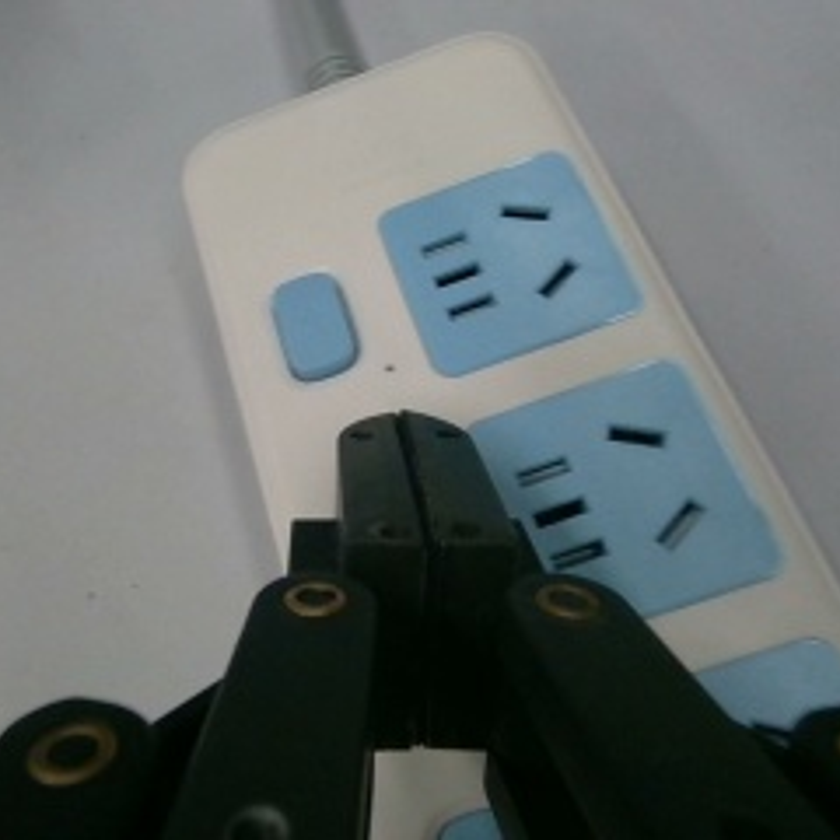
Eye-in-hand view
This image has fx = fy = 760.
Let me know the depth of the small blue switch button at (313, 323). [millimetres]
124 millimetres
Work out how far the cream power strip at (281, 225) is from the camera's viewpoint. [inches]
5.3 inches
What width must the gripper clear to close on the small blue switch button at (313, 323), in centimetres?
1.1 centimetres
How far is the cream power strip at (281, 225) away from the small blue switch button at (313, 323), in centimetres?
2.2 centimetres
